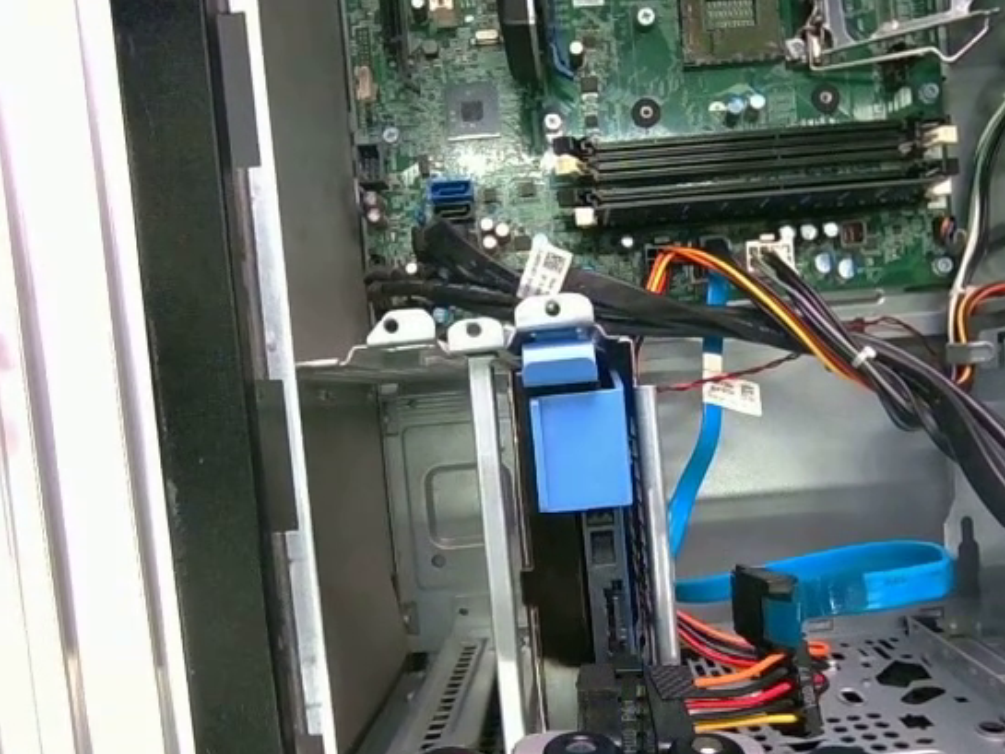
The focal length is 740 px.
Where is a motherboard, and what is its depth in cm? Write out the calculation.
Location: (602, 113)
Edges: (354, 129), (950, 129)
Size in the image = 950 - 354 = 596 px
Real size ≈ 24.0 cm
Distance from the camera = focal length * real size / size in the image = 740 * 24.0 / 596 = 29.8 cm
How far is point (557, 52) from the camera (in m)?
0.292
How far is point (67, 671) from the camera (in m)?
0.326
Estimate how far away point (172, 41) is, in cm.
14.5
